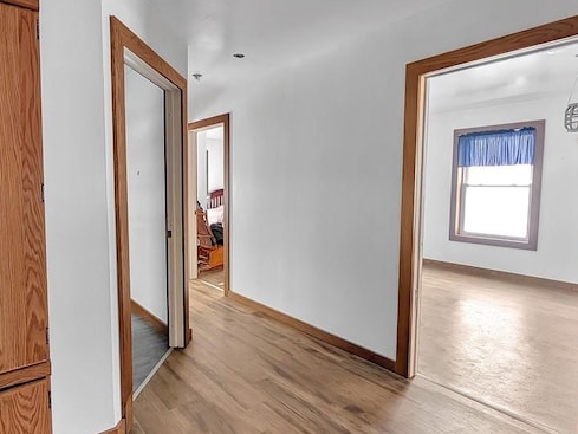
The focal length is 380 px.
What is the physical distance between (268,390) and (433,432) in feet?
3.18

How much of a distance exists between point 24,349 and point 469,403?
8.08 feet

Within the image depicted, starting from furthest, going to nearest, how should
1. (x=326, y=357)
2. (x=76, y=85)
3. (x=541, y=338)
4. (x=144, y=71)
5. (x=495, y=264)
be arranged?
(x=495, y=264) → (x=541, y=338) → (x=326, y=357) → (x=144, y=71) → (x=76, y=85)

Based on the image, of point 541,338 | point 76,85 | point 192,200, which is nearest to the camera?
point 76,85

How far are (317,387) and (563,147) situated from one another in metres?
4.67

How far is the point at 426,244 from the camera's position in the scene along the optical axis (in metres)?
6.74

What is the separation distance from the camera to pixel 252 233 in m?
4.08

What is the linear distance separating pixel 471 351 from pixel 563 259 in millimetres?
2886

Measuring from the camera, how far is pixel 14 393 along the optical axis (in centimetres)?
120

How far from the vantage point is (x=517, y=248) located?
5.62m

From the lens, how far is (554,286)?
526cm

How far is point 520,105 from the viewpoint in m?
5.51

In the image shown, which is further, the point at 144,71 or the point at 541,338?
the point at 541,338

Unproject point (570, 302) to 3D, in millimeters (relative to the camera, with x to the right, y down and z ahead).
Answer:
(3185, 969, 4672)

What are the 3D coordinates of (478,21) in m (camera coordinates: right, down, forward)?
(1.08, -1.12, 2.28)

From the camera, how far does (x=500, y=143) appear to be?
18.8 feet

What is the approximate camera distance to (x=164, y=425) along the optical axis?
81.9 inches

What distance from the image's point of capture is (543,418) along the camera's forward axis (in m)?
2.34

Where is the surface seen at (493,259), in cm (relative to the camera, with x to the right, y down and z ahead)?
(297, 62, 589)

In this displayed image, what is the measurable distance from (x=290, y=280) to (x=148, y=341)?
1376 millimetres

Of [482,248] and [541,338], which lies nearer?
[541,338]

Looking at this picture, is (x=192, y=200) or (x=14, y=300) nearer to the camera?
(x=14, y=300)

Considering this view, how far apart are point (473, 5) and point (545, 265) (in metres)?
4.26
